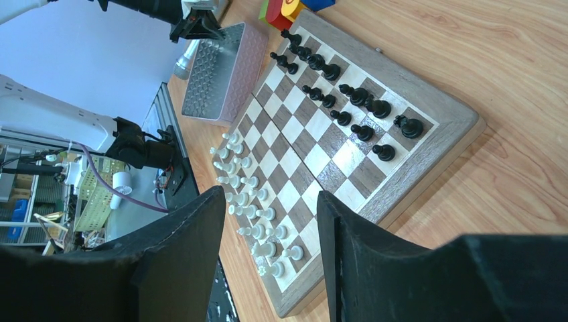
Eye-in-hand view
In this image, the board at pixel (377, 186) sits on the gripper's right.
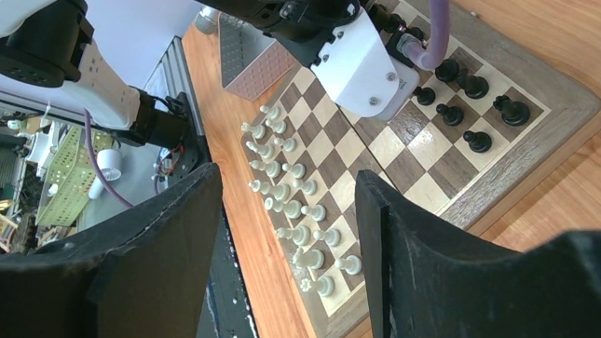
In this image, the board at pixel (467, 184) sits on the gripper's right.
